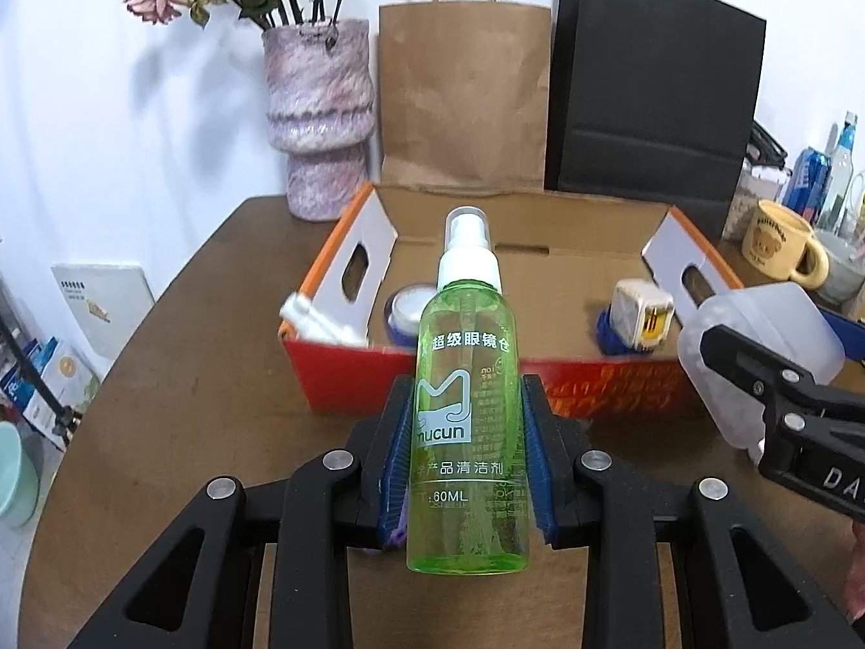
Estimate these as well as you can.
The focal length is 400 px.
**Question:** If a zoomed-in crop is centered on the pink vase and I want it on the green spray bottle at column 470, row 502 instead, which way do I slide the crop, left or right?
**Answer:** Right

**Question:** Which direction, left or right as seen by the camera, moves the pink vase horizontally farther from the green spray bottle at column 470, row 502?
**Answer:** Left

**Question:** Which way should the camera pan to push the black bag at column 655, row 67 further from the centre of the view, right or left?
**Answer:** Left

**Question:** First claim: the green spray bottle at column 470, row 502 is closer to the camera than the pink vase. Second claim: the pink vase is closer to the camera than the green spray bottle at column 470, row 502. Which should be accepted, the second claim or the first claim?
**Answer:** The first claim

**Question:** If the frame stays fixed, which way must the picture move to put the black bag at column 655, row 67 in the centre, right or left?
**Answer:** Left

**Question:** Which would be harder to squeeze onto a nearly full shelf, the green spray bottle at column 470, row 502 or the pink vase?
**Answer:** The pink vase

